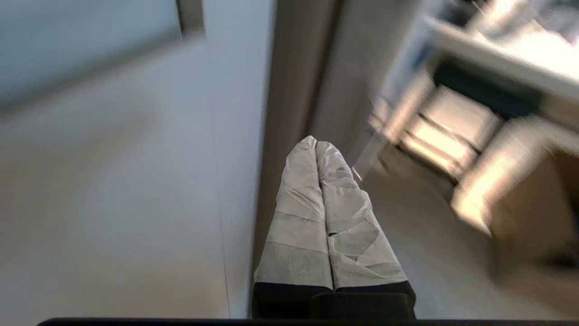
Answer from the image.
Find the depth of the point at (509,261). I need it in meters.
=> 1.269 m or so.
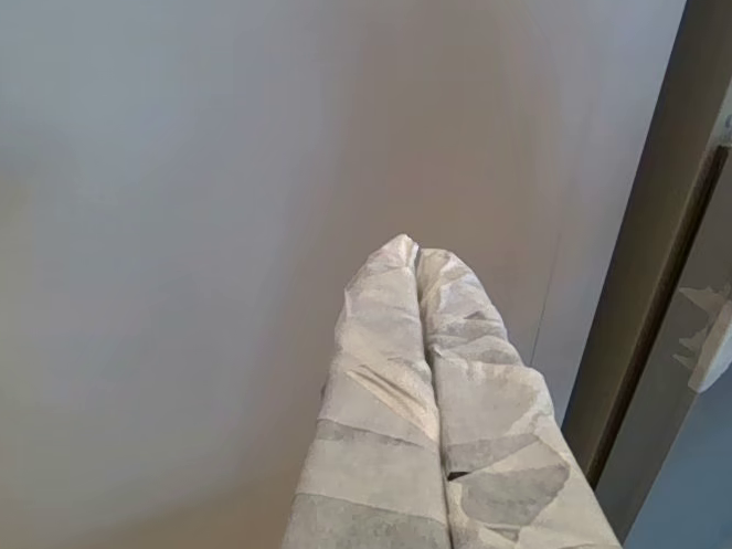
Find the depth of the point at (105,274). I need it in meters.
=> 0.302 m or so.
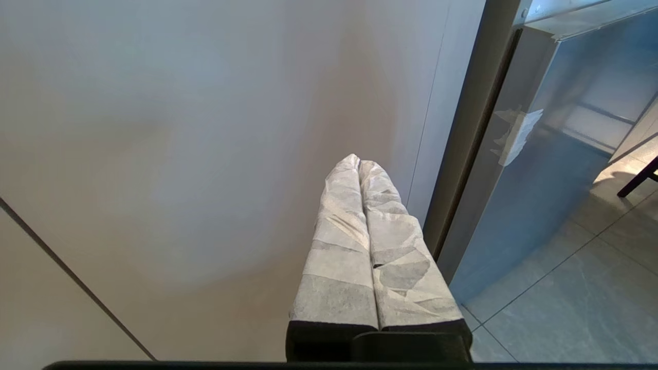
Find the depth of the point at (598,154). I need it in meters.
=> 0.788 m or so.
